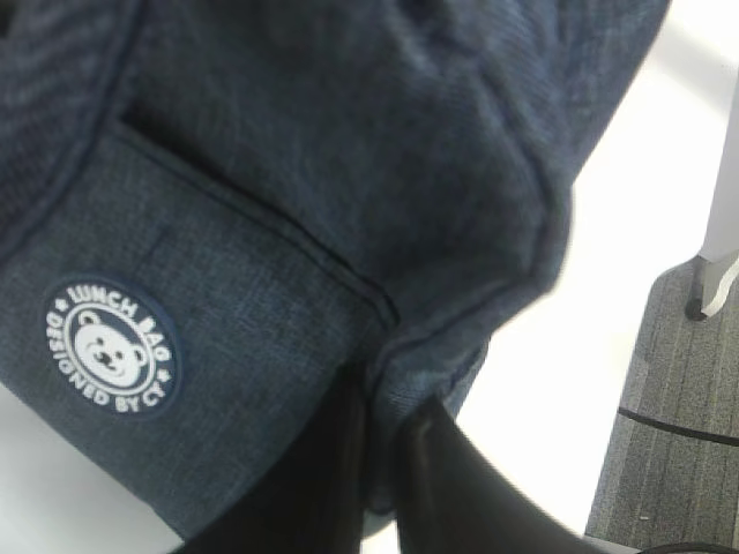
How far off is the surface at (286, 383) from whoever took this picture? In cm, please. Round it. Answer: 12 cm
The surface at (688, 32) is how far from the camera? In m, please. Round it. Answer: 0.48 m
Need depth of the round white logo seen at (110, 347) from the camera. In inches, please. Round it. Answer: 5 in
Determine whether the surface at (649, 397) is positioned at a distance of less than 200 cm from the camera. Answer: yes
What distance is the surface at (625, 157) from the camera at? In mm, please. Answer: 369 mm
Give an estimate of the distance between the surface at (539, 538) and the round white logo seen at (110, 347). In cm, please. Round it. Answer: 11 cm
